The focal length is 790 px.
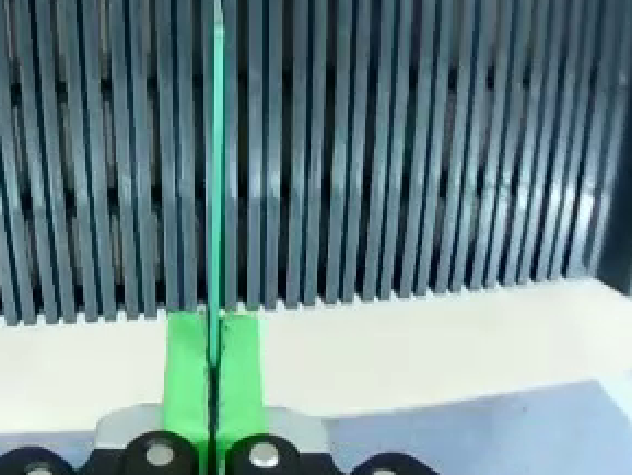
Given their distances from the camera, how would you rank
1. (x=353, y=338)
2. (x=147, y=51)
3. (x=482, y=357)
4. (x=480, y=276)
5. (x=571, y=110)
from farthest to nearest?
(x=482, y=357) > (x=353, y=338) > (x=480, y=276) > (x=571, y=110) > (x=147, y=51)

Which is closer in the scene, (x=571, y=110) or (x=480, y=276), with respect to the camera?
(x=571, y=110)

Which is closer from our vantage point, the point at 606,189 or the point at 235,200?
the point at 235,200

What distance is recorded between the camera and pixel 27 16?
9.43 inches

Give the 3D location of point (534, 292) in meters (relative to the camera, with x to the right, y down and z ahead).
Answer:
(0.103, 0.027, 0.361)

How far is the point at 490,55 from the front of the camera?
287 millimetres

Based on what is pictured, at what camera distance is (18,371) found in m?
0.319

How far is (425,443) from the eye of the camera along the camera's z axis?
161.5 cm

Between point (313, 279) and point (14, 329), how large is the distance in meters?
0.126

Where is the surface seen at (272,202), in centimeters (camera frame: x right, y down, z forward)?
(-1.6, -1.3, 29.0)

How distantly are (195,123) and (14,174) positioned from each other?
68 mm

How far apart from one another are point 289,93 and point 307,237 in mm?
57

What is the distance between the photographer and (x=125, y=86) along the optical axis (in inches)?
10.16

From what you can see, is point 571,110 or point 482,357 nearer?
point 571,110

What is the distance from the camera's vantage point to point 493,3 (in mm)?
278

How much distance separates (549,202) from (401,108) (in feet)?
0.267

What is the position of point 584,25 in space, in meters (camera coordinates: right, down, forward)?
(0.108, -0.080, 0.289)

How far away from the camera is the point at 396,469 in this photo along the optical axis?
10.7cm

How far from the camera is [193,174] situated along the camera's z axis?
0.910 ft

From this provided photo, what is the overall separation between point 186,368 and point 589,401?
1.729 m

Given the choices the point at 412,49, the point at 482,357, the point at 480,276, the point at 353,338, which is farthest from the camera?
the point at 482,357

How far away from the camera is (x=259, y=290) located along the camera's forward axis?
30.4 cm

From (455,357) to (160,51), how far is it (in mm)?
202
